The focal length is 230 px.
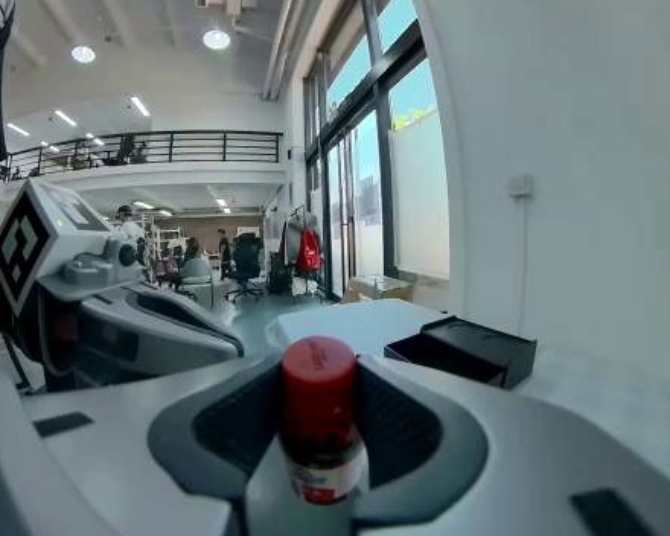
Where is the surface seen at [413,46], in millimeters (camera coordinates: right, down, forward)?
(652, -1733, 1297)

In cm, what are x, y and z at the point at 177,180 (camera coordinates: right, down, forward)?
(-356.6, -193.2, 429.4)

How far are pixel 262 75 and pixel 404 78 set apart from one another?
4.665 m

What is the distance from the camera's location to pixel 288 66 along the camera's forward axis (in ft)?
12.533

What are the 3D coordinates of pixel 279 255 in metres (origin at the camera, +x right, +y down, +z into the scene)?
(-1.010, -0.229, 4.077)

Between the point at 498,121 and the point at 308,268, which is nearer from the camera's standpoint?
the point at 498,121

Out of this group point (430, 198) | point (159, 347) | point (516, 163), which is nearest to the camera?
point (159, 347)

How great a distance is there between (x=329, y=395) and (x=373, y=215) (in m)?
2.410

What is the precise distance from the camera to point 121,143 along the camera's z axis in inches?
148.66

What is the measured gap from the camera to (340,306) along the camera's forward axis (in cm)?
106.3

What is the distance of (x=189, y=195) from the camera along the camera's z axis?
4.857 meters

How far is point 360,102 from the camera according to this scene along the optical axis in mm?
2213

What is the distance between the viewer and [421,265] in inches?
72.70

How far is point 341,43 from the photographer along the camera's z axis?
2748 millimetres

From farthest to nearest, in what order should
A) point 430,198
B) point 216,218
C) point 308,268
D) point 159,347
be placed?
1. point 216,218
2. point 308,268
3. point 430,198
4. point 159,347

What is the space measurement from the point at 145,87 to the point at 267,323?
20.299ft

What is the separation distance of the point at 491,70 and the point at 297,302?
3554 millimetres

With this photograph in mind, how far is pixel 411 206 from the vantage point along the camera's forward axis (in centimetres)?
185.7

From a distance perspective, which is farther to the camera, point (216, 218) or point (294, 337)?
point (216, 218)

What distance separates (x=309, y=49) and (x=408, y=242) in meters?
4.272

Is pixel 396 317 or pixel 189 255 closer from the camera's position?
pixel 396 317

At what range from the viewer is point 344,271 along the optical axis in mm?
3126

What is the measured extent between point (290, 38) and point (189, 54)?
107.76 inches
